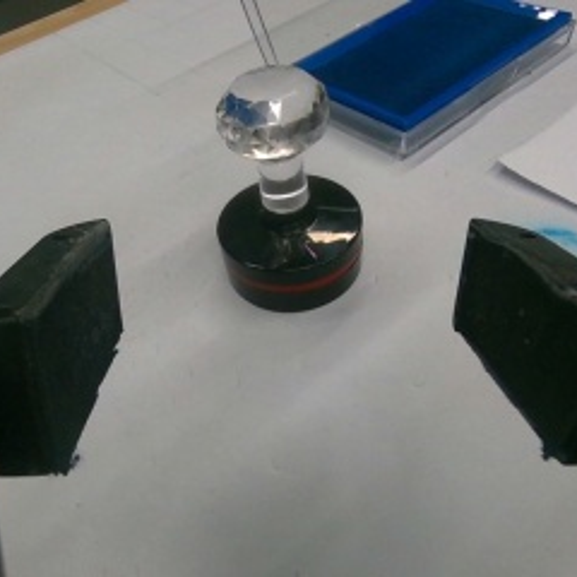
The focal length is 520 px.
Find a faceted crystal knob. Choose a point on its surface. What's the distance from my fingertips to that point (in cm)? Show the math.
Where the fingertips would meet: pixel (285, 266), depth: about 10.8 cm
Faceted crystal knob: pixel (275, 102), depth: about 14.7 cm
Forward = object depth - fingertip depth = 14.7 - 10.8 = 3.9 cm
Right of the fingertips: about -0.1 cm
Down from the fingertips: about -4.8 cm
Straight-line distance = sqrt(forward^2 + right^2 + down^2) = sqrt(3.9^2 + (-0.1)^2 + (-4.8)^2) = 6.2 cm
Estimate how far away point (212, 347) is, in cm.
18.3
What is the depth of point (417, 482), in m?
0.14
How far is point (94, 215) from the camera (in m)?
0.24
